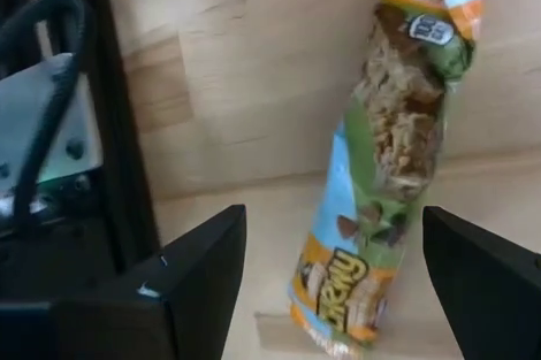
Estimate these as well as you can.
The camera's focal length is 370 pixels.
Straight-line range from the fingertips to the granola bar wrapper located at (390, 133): 1.2 in.
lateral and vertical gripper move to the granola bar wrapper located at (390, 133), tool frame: Right 0.7 in / up 0.9 in.
